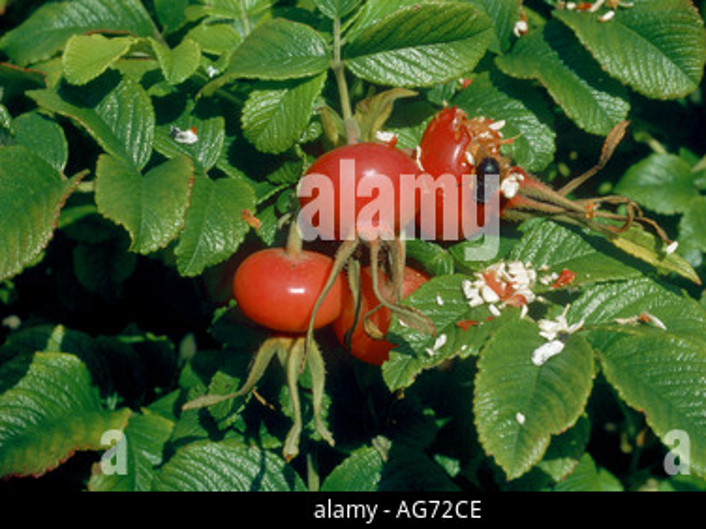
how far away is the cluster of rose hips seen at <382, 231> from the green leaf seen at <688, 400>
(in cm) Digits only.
6.7
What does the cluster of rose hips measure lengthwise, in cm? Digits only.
10.5
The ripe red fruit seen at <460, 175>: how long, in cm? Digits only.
2.6
